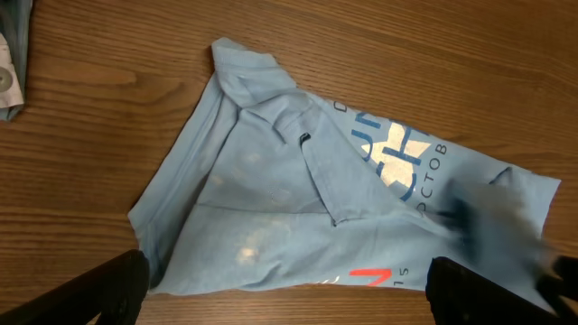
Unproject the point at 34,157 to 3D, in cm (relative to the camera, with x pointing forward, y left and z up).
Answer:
(23.4, 20.5, 0.4)

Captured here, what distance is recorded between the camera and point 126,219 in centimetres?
25.7

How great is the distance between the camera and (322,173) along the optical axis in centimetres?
29.4

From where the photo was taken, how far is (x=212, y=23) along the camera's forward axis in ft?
0.870

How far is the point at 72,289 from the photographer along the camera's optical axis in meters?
0.066

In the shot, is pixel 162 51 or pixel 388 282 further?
pixel 388 282

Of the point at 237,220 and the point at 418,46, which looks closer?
the point at 237,220

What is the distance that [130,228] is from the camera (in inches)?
10.17

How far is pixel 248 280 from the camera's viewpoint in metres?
0.267

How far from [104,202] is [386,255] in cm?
28.1

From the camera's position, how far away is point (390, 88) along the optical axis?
0.324 m

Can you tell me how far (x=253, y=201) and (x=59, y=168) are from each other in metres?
0.162

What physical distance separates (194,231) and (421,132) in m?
0.265

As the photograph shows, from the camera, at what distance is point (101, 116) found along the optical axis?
24.5 cm

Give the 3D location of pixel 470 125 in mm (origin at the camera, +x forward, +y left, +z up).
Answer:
(362, -225, 47)

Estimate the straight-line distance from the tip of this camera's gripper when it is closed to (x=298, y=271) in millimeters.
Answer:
193

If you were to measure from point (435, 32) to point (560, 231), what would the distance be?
0.350 m

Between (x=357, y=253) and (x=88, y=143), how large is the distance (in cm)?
26.8

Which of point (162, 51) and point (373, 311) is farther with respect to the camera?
point (373, 311)

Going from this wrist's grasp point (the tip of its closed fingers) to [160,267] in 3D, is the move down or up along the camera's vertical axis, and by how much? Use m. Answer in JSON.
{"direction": "down", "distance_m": 0.057}

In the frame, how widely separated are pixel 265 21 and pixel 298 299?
0.284 metres

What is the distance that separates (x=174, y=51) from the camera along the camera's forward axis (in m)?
0.258

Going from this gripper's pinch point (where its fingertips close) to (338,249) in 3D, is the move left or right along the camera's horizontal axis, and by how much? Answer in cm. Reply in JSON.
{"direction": "right", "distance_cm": 4.9}

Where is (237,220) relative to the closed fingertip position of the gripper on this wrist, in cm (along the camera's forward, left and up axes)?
(16.1, 4.5, -1.7)

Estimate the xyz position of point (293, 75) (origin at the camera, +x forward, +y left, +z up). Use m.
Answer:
(0.291, -0.004, 0.087)
